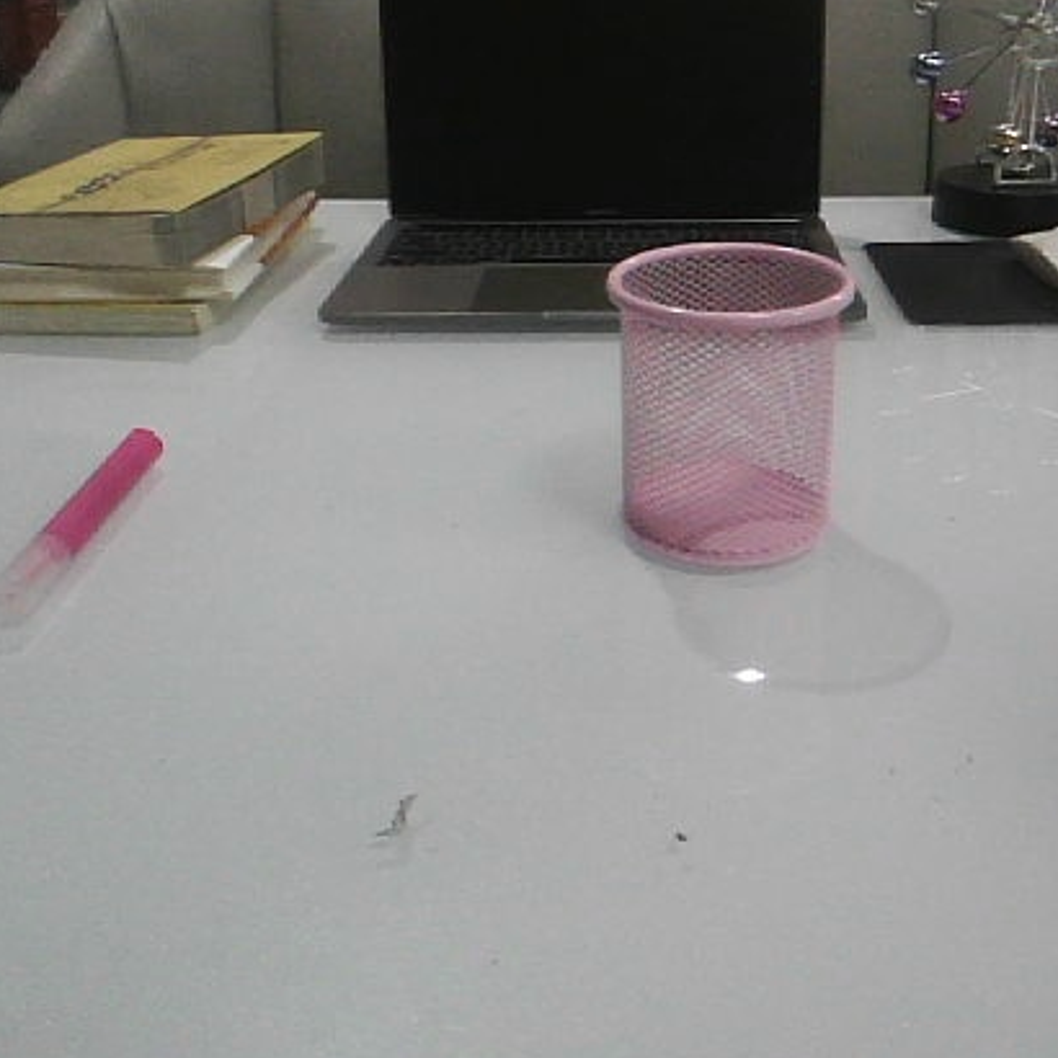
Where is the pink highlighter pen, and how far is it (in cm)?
(96, 504), 48.9 cm
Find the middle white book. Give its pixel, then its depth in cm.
(223, 269), 70.3 cm
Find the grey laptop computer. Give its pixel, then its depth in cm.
(568, 89), 86.9 cm
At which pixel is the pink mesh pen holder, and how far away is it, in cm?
(728, 349), 42.7 cm
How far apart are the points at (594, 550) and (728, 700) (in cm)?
10.6
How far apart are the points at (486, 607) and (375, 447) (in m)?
0.150
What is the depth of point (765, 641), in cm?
42.7
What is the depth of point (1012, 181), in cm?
87.4
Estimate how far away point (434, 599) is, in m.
0.451
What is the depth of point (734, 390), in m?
0.432
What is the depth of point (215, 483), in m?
0.536
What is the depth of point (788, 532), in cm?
46.3
